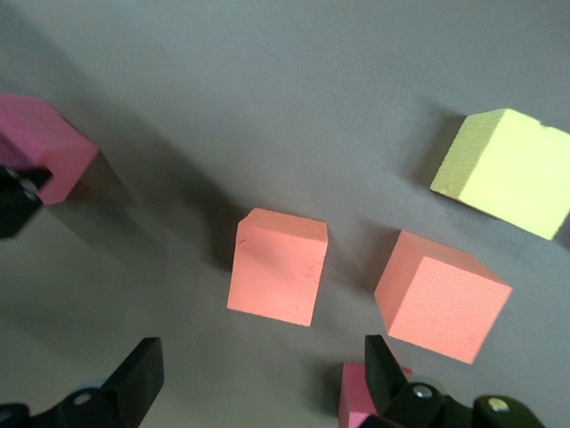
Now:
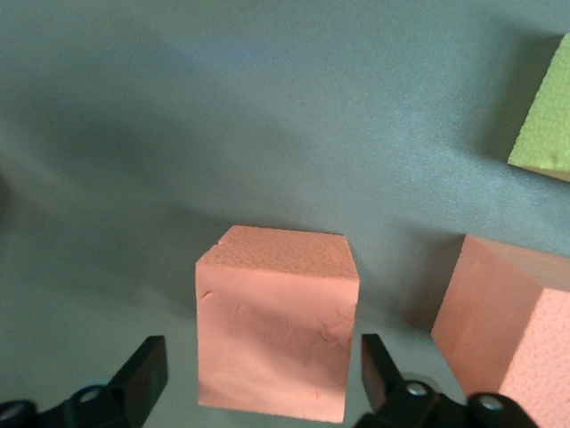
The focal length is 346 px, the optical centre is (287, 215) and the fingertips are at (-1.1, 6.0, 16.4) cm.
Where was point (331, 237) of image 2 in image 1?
[316, 222]
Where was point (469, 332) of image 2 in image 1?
[392, 287]
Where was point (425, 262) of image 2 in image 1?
[374, 245]
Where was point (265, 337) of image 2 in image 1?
[271, 270]
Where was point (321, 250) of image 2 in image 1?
[309, 227]
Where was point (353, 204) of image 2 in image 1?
[332, 203]
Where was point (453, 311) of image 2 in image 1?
[387, 277]
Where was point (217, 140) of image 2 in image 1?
[251, 153]
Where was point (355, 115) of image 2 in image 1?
[339, 147]
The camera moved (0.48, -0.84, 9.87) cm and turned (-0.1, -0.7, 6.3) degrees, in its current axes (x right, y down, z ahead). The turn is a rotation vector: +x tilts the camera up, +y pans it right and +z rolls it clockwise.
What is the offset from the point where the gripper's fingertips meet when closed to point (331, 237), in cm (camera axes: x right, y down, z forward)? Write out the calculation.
Same point in image 1: (316, 222)
Lens distortion: small
Without the rotation = (316, 222) rotated by (0.1, 0.7, -6.3) degrees = (321, 218)
Shift in y = 218 − 237 = -19 px
Pixels from centre = 218 − 215 = 3 px
Depth = (focal length × move down − pixels from centre × move ahead) / shift = (346 × (-0.84) − 3 × 9.87) / (-19) = (-290.64 − 29.61) / (-19) = -320.25 / (-19) = 16.9 cm
Right of the camera = (x − centre x) × depth / focal length = (331 − 287) × 16.9 / 346 = 2.1 cm
Down from the camera = (y − centre y) × depth / focal length = (237 − 215) × 16.9 / 346 = 1.1 cm
Offset = (right, down, depth) − fingertips = (2.1, 1.1, 16.9) − (-1.1, 6.0, 16.4) = (3.2, -4.9, 0.5) cm
Is that point where the fingertips would close? no
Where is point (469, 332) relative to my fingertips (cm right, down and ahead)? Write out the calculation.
Same point in image 1: (392, 287)
Lens distortion: small
Without the rotation = (392, 287) rotated by (0.1, 0.7, -6.3) degrees = (404, 274)
Shift in x = 404 − 469 = -65 px
Pixels from centre = 404 − 287 = 117 px
Depth = (focal length × move right − pixels from centre × move ahead) / shift = (346 × 0.48 − 117 × 9.87) / (-65) = (166.08 − 1154.79) / (-65) = -988.71 / (-65) = 15.2 cm
Right of the camera ≈ 8.2 cm
Down from the camera ≈ 5.2 cm
Offset = (right, down, depth) − fingertips = (8.2, 5.2, 15.2) − (-1.1, 6.0, 16.4) = (9.3, -0.8, -1.2) cm
Is that point where the fingertips would close? no
